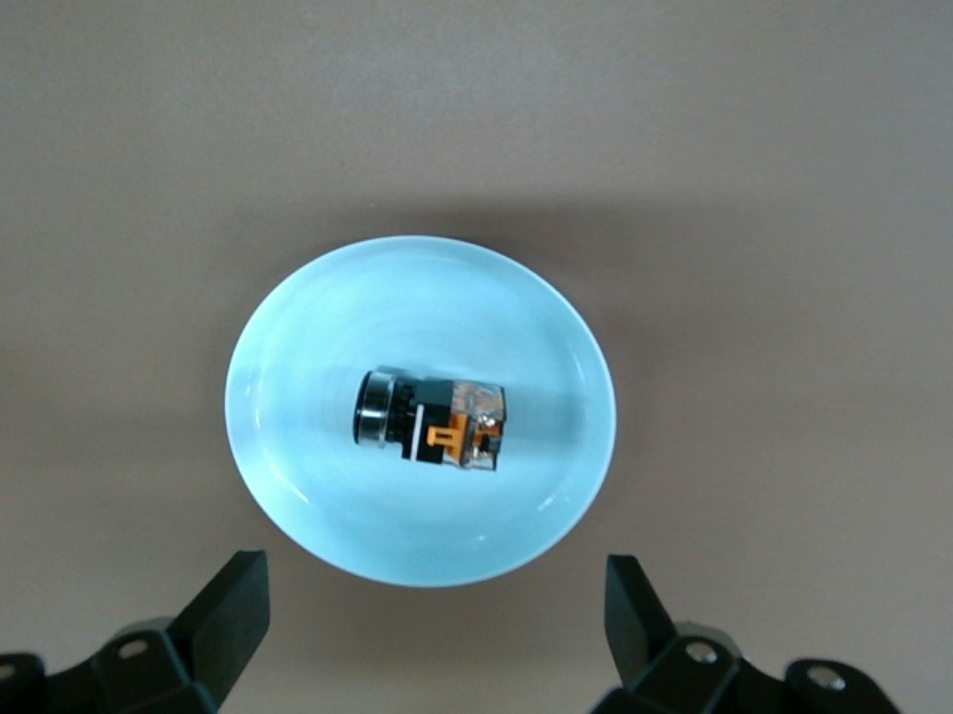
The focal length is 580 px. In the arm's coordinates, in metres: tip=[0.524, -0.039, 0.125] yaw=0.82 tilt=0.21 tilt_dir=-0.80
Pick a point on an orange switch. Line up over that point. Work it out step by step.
Orange switch: pixel (434, 421)
Going straight down, the gripper lands at: (454, 425)
Offset right in the picture ≈ -0.008 m
Offset up in the picture ≈ 0.002 m
Picture right, in the arm's axes = (cos(yaw), sin(yaw)) = (cos(0.82), sin(0.82)) = (0.682, 0.731)
Picture up, in the arm's axes = (-sin(yaw), cos(yaw)) = (-0.731, 0.682)
Move = offset right · picture right + offset up · picture up = -0.008 · (0.682, 0.731) + 0.002 · (-0.731, 0.682) = (-0.007, -0.004) m
Target = tip + move = (0.524, -0.039) + (-0.007, -0.004) = (0.517, -0.043) m
Distance to move = √((-0.007)² + (-0.004)²) = 0.008 m
Lined up already (within 0.02 m)? 0.008 < 0.02, so yes
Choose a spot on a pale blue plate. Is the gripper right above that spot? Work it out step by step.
Pale blue plate: pixel (314, 374)
Going straight down, the gripper lands at: (454, 425)
Offset right in the picture ≈ -0.069 m
Offset up in the picture ≈ 0.012 m
Picture right, in the arm's axes = (cos(yaw), sin(yaw)) = (cos(0.82), sin(0.82)) = (0.682, 0.731)
Picture up, in the arm's axes = (-sin(yaw), cos(yaw)) = (-0.731, 0.682)
Move = offset right · picture right + offset up · picture up = -0.069 · (0.682, 0.731) + 0.012 · (-0.731, 0.682) = (-0.056, -0.042) m
Target = tip + move = (0.524, -0.039) + (-0.056, -0.042) = (0.468, -0.081) m
Distance to move = √((-0.056)² + (-0.042)²) = 0.070 m
Lined up (within 0.02 m)? 0.070 ≥ 0.02, so no
